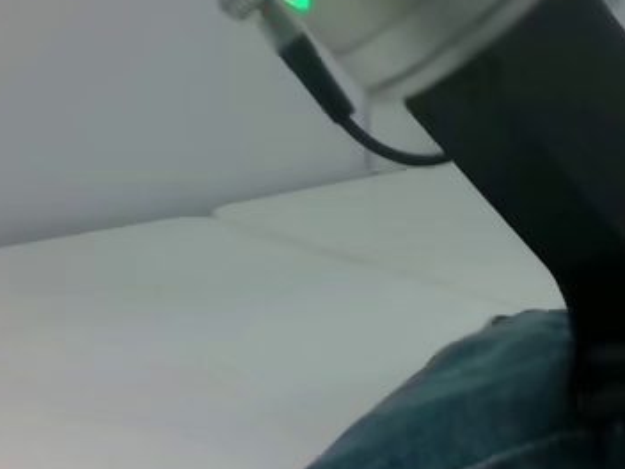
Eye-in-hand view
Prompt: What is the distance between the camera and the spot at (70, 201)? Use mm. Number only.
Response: 829

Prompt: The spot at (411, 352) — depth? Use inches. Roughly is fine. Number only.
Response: 21

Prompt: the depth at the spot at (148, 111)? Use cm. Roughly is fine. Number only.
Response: 85

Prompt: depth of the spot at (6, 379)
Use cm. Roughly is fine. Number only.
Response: 53

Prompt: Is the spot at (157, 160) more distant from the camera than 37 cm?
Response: Yes

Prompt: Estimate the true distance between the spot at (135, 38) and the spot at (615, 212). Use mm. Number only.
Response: 610

